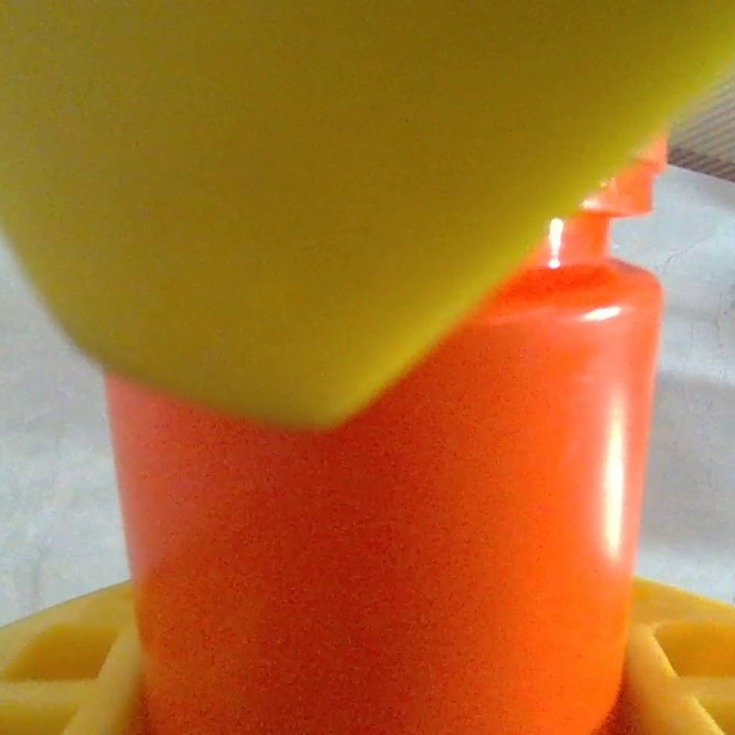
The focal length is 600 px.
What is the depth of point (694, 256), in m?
0.448
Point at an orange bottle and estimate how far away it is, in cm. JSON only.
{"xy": [414, 567], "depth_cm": 4.8}
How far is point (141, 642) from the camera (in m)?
0.061
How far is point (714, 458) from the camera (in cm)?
32.1
